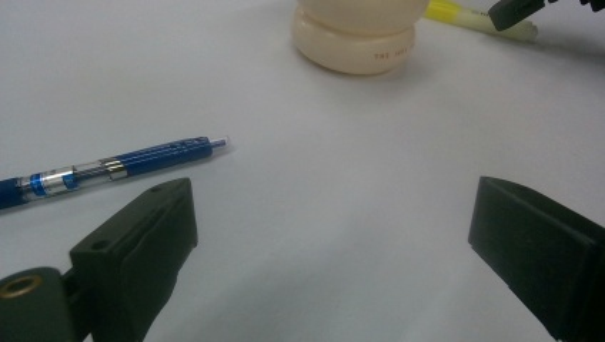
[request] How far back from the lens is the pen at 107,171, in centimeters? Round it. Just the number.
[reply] 15
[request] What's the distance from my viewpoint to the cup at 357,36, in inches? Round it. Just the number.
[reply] 9
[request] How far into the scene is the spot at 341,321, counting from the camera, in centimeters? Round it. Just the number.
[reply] 12
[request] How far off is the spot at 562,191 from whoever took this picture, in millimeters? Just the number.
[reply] 182
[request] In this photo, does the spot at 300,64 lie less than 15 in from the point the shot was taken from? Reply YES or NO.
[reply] YES
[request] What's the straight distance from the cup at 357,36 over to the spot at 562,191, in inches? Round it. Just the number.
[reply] 6
